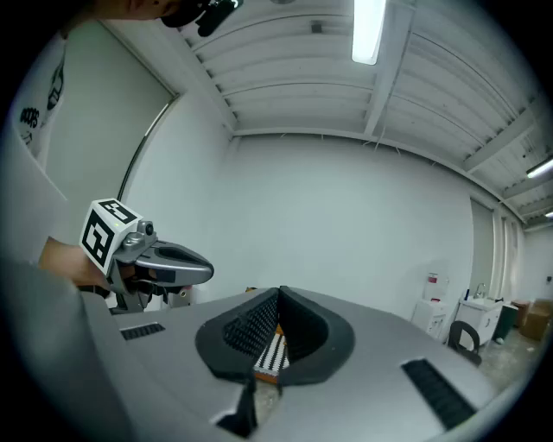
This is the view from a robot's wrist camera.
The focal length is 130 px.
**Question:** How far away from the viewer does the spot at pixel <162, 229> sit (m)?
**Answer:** 1.243 m or so.

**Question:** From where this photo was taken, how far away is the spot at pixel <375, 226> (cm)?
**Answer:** Somewhere near 135.2 cm.

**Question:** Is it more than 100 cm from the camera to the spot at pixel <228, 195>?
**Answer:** yes

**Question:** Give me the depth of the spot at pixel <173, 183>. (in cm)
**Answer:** Roughly 128.6 cm from the viewpoint.

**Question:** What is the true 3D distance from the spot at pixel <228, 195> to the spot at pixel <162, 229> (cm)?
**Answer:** approx 101.6 cm

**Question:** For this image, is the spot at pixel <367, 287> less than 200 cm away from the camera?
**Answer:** yes

